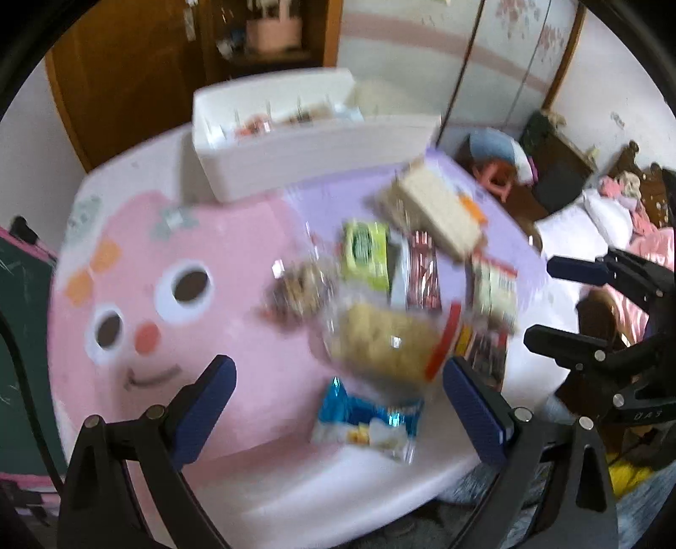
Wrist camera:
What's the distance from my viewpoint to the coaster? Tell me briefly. I can't answer that: there isn't a coaster in the photo.
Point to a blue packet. (363,422)
